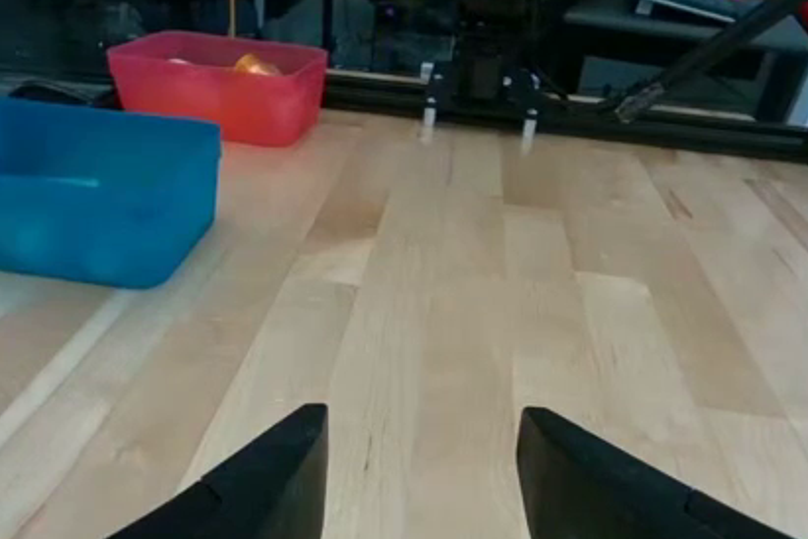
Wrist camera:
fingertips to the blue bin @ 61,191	left 17.8cm, up 0.7cm and forward 25.2cm
